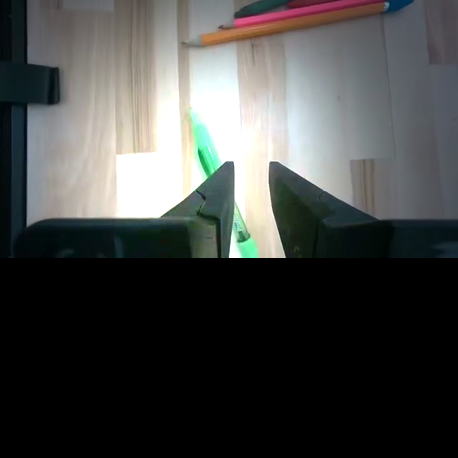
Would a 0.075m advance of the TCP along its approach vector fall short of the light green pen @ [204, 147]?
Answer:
no
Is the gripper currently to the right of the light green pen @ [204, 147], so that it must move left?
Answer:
yes
